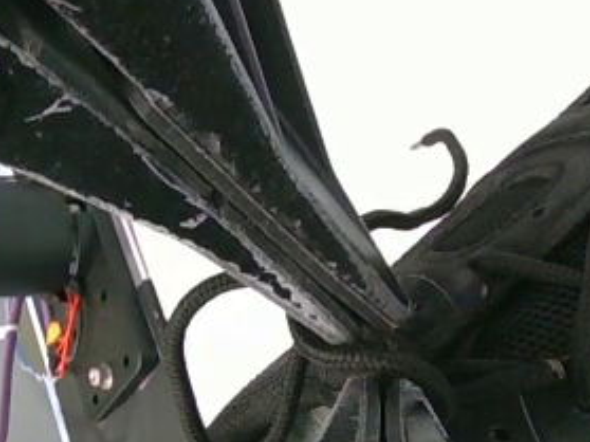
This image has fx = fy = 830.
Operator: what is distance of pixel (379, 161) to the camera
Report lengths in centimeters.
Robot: 31 cm
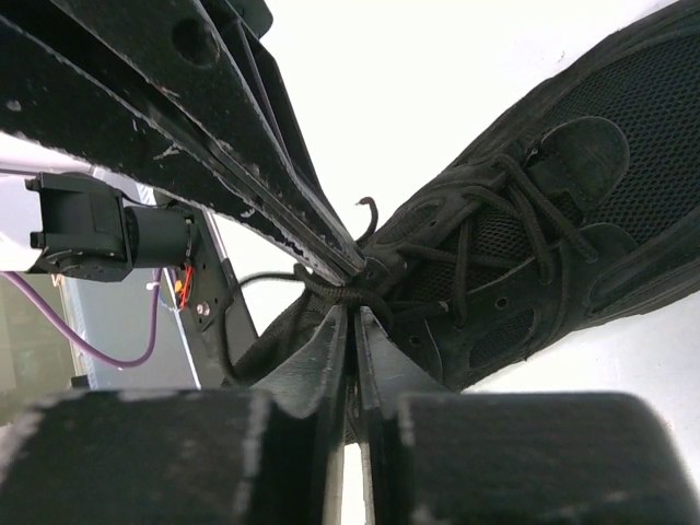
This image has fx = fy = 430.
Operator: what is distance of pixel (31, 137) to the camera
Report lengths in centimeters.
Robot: 8 cm
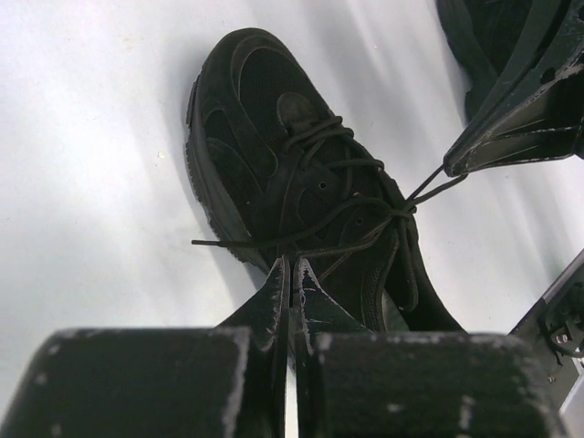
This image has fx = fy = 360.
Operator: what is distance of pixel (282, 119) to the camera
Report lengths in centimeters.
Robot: 22 cm
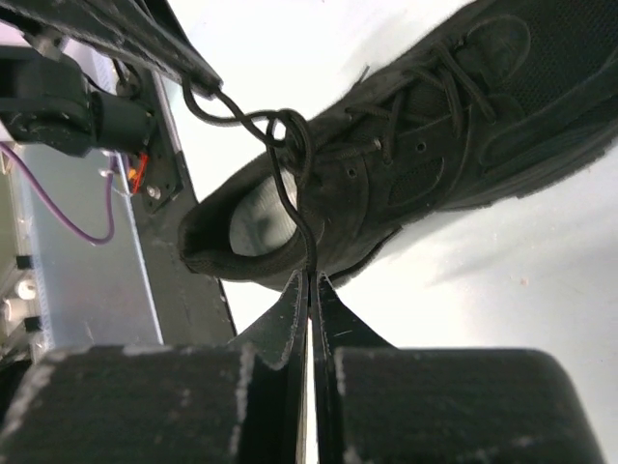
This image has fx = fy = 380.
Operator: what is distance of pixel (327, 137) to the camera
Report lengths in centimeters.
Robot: 17 cm
